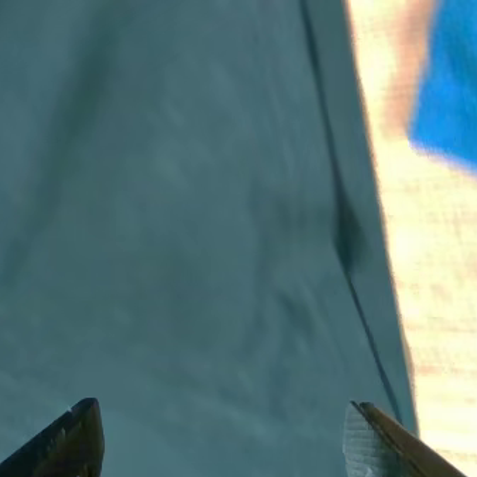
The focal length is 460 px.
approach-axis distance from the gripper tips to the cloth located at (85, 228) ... 15 centimeters
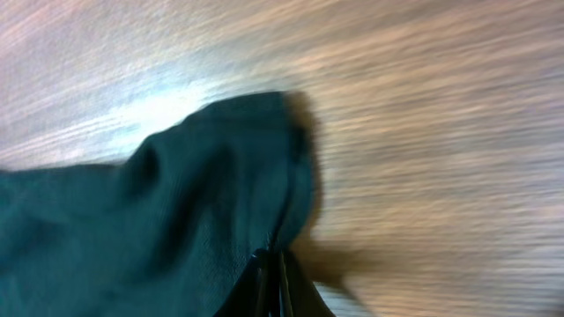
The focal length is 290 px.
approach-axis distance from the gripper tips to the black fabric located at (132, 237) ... 3 centimeters
